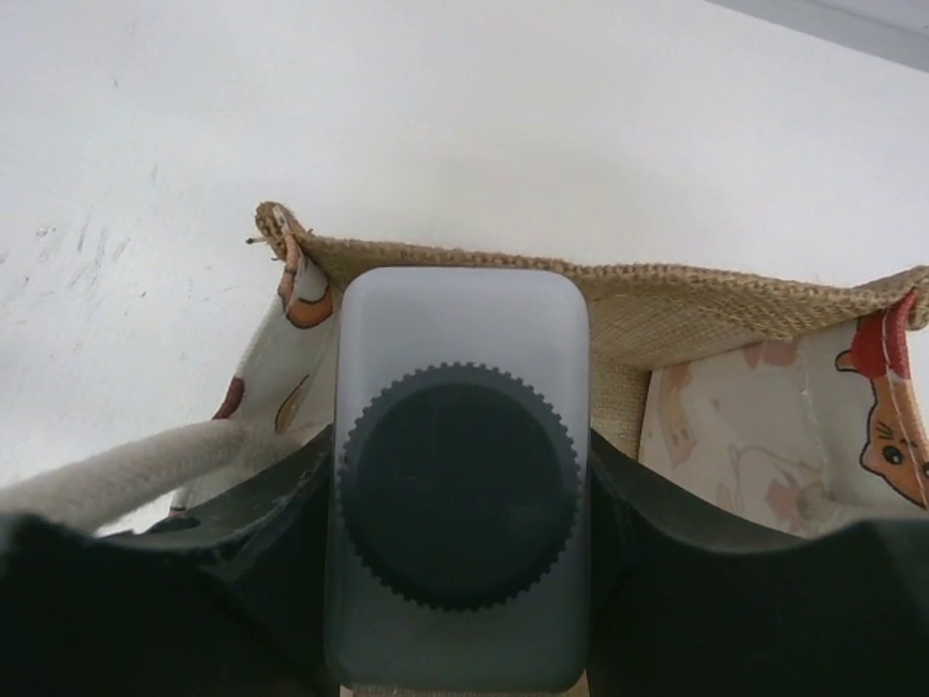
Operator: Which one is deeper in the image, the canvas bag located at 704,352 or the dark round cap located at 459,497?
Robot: the canvas bag
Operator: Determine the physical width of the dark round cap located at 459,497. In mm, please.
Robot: 37 millimeters
